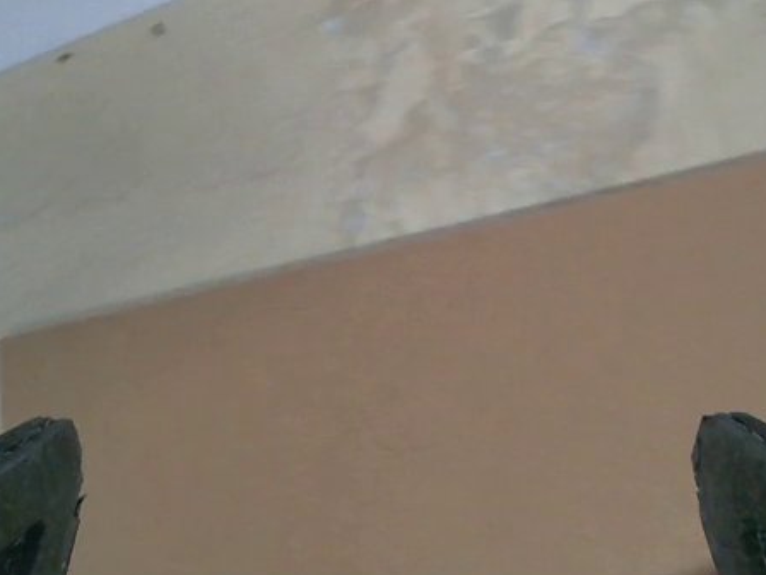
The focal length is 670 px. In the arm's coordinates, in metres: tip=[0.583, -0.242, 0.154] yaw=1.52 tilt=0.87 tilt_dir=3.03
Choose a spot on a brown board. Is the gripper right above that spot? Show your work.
Brown board: pixel (431, 430)
Where the gripper would land: (363, 492)
Error right in the image ≈ 0.023 m
Error up in the image ≈ 0.019 m
Image right, in the arm's axes = (cos(yaw), sin(yaw)) = (cos(1.52), sin(1.52)) = (0.051, 0.999)
Image up, in the arm's axes = (-sin(yaw), cos(yaw)) = (-0.999, 0.051)
Move = error right * image right + error up * image up = 0.023 * (0.051, 0.999) + 0.019 * (-0.999, 0.051) = (-0.018, 0.024) m
Target = tip + move = (0.583, -0.242) + (-0.018, 0.024) = (0.565, -0.218) m
Length of the move = sqrt((-0.018)^2 + 0.024^2) = 0.030 m
Lined up (within 0.02 m)? 0.030 >= 0.02, so no
